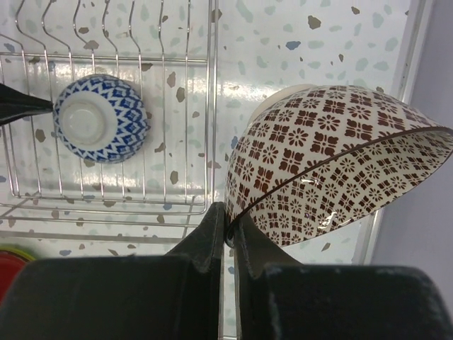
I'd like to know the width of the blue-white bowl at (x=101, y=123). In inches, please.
4.2
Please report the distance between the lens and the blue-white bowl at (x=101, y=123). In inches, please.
12.7
